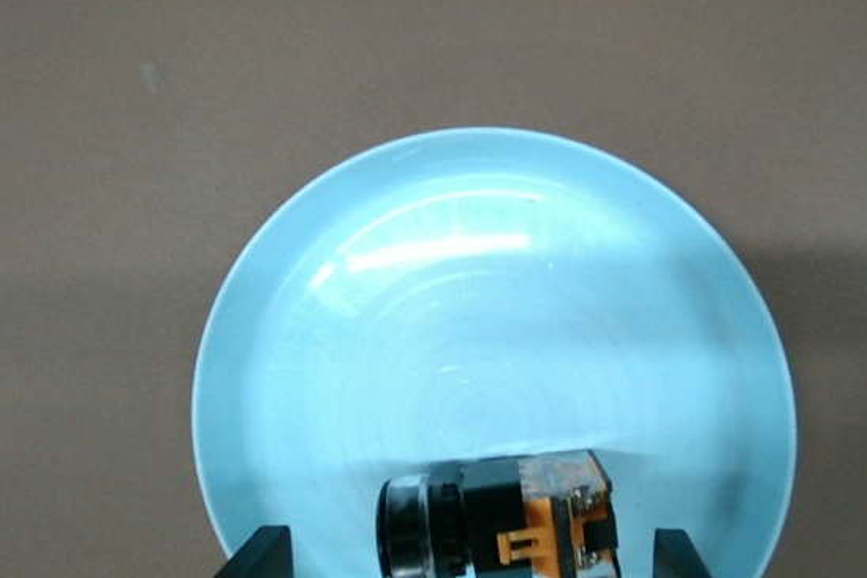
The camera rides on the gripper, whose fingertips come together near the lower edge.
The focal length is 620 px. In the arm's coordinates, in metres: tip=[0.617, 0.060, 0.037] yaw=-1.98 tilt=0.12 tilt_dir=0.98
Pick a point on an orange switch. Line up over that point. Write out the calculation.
Orange switch: pixel (499, 523)
Spot straight below the gripper: (476, 553)
Error right in the picture ≈ 0.006 m
Error up in the picture ≈ 0.008 m
Picture right, in the arm's axes = (cos(yaw), sin(yaw)) = (cos(-1.98), sin(-1.98)) = (-0.398, -0.917)
Picture up, in the arm's axes = (-sin(yaw), cos(yaw)) = (0.917, -0.398)
Move = error right × picture right + error up × picture up = 0.006 × (-0.398, -0.917) + 0.008 × (0.917, -0.398) = (0.005, -0.009) m
Goal = tip + move = (0.617, 0.060) + (0.005, -0.009) = (0.622, 0.051) m
Distance to move = √(0.005² + (-0.009)²) = 0.010 m
Lined up before moving (within 0.02 m)? 0.010 < 0.02, so yes
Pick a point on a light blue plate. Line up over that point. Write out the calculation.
Light blue plate: pixel (477, 295)
Spot straight below the gripper: (476, 553)
Error right in the picture ≈ -0.004 m
Error up in the picture ≈ 0.071 m
Picture right, in the arm's axes = (cos(yaw), sin(yaw)) = (cos(-1.98), sin(-1.98)) = (-0.398, -0.917)
Picture up, in the arm's axes = (-sin(yaw), cos(yaw)) = (0.917, -0.398)
Move = error right × picture right + error up × picture up = -0.004 × (-0.398, -0.917) + 0.071 × (0.917, -0.398) = (0.067, -0.025) m
Goal = tip + move = (0.617, 0.060) + (0.067, -0.025) = (0.684, 0.035) m
Distance to move = √(0.067² + (-0.025)²) = 0.072 m
Lined up before moving (within 0.02 m)? 0.072 ≥ 0.02, so no
